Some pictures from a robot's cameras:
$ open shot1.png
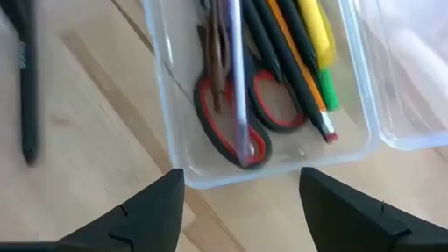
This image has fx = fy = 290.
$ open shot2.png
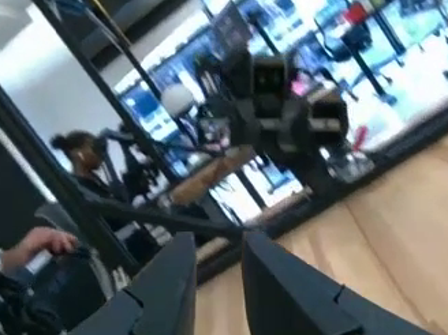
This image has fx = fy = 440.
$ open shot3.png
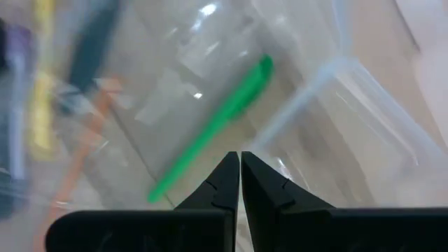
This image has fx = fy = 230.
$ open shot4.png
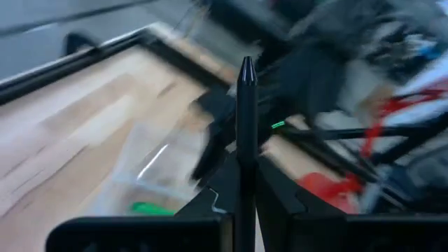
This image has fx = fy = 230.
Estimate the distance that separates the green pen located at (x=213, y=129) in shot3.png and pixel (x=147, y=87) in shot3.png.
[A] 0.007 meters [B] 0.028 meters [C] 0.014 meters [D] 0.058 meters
D
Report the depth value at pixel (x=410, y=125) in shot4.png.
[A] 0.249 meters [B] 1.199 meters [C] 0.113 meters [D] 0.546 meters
D
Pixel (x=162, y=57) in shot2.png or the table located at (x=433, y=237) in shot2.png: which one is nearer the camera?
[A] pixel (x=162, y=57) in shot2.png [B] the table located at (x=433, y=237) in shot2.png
B
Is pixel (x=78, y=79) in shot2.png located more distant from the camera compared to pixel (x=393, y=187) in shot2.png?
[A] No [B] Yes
B
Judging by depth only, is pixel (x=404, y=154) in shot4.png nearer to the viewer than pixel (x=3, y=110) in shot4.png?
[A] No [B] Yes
A
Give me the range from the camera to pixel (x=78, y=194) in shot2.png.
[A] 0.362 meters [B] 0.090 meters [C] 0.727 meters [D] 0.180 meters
C
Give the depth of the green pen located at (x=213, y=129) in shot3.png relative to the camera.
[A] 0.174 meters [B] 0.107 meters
A
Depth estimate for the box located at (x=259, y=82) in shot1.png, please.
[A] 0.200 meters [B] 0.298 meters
A
